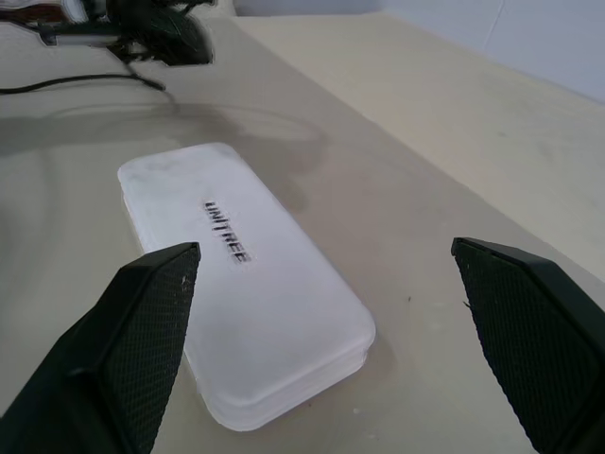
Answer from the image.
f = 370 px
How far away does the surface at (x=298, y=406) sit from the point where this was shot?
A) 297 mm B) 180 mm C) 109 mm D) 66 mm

B

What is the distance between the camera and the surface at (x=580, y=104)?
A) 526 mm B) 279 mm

A

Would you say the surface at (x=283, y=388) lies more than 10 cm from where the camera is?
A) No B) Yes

B

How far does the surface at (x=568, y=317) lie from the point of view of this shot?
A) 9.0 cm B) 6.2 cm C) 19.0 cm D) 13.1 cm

B

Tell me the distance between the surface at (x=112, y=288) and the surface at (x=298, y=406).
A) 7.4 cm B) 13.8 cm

B

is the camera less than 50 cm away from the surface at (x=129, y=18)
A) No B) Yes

B

